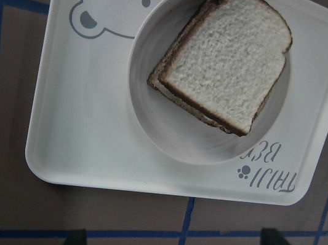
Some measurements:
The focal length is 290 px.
The breadth of the bread at (227, 59) is about 4 inches.
Straight-line distance, the tray at (73, 138) to the bread at (227, 59): 7 inches.
